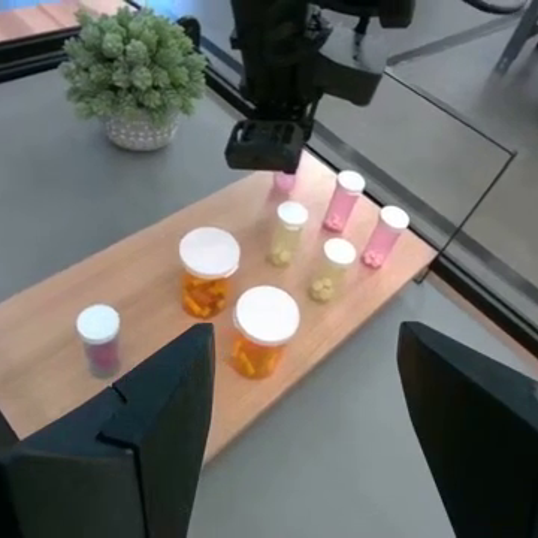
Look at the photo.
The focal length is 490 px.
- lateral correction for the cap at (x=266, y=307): Left.
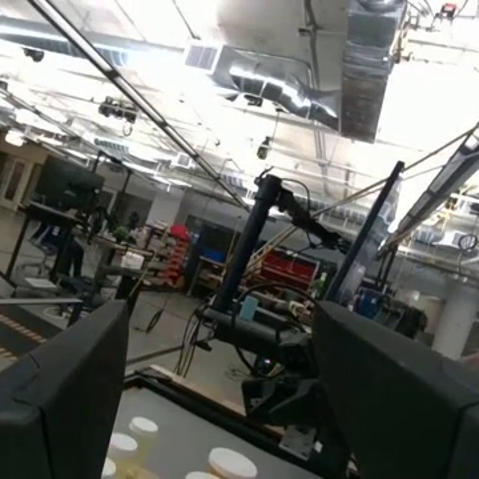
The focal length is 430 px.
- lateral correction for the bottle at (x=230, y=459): Right.
